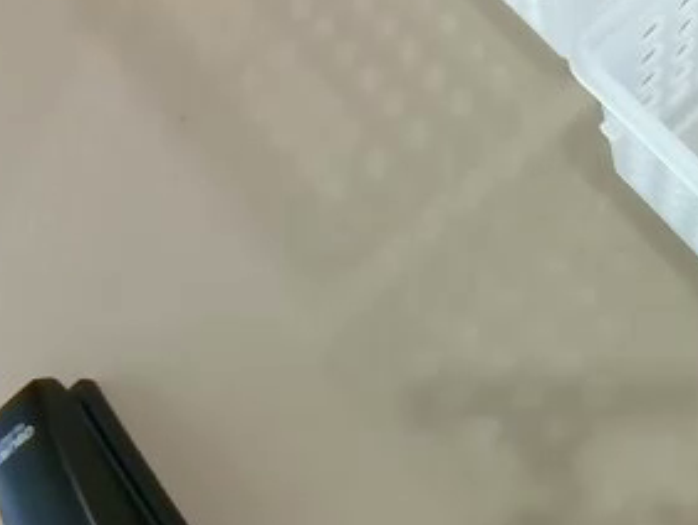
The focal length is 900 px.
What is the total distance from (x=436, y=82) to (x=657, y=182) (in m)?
0.081

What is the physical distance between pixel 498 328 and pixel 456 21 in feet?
0.316

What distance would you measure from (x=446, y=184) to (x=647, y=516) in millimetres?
109

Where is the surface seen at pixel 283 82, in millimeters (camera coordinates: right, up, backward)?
(-21, 56, -279)

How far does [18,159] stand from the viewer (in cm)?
29.8

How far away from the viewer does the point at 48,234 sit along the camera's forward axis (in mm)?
288

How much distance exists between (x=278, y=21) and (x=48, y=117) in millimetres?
86

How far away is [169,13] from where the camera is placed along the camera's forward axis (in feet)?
0.970

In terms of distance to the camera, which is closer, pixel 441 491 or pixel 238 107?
pixel 441 491

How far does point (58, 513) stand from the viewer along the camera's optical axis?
0.219 m

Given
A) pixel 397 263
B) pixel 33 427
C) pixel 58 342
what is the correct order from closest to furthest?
pixel 33 427 < pixel 397 263 < pixel 58 342

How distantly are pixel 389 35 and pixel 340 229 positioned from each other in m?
0.063

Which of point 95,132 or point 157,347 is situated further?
point 95,132

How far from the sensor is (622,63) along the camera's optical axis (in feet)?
0.629

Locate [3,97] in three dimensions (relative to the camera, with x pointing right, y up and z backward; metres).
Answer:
(-0.124, 0.061, -0.306)

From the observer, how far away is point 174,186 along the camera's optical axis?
0.280m

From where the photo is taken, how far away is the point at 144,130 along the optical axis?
0.287m

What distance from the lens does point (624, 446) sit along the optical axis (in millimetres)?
231

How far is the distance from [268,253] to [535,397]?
89mm

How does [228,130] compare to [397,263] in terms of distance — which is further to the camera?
[228,130]

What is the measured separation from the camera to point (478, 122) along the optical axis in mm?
261

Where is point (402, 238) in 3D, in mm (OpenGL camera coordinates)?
(15, 7, -258)

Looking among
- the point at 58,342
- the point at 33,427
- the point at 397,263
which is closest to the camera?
the point at 33,427
